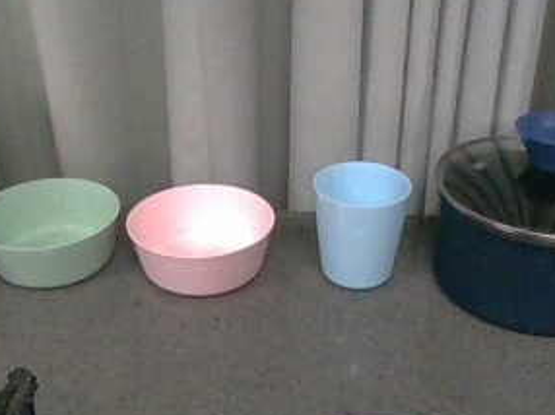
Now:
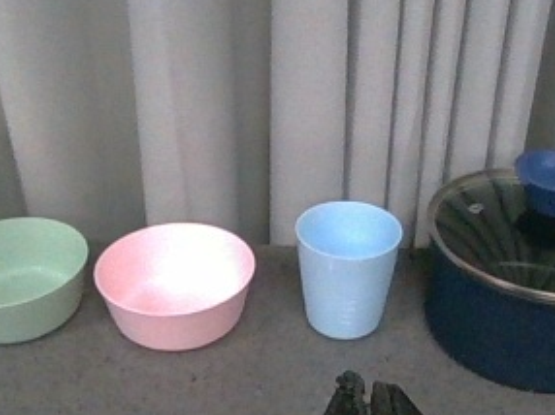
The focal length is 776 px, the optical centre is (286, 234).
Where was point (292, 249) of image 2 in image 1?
[309, 213]
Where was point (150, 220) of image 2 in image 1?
[177, 181]
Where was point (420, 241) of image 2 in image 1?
[429, 208]
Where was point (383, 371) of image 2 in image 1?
[392, 316]
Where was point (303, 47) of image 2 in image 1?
[322, 20]
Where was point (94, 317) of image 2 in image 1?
[124, 267]
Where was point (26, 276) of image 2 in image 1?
[61, 233]
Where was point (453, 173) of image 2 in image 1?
[460, 143]
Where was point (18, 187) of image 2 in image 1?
[54, 155]
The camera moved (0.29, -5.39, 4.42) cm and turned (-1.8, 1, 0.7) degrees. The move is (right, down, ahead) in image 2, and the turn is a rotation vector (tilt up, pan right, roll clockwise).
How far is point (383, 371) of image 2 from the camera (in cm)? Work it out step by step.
In image 1: (392, 316)
Lens distortion: small
Without the rotation = (392, 316) rotated by (1.8, -1, -0.7) degrees = (379, 290)
Disparity in y = 290 − 371 = -81 px
Pixels from centre = 290 − 234 = 56 px
Depth = (focal length × move down − pixels from centre × move ahead) ÷ disparity = (776 × (-5.39) − 56 × 4.42) ÷ (-81) = (-4182.64 − 247.52) ÷ (-81) = -4430.16 ÷ (-81) = 54.7 cm
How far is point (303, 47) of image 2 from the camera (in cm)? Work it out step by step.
In image 1: (322, 20)
Lens distortion: small
Without the rotation = (322, 20) rotated by (1.8, -1, -0.7) degrees = (306, -7)
Disparity in y = -7 − 47 = -54 px
Pixels from centre = -7 − 234 = -241 px
Depth = (focal length × move down − pixels from centre × move ahead) ÷ disparity = (776 × (-5.39) − (-241) × 4.42) ÷ (-54) = (-4182.64 − (-1065.22)) ÷ (-54) = -3117.42 ÷ (-54) = 57.7 cm
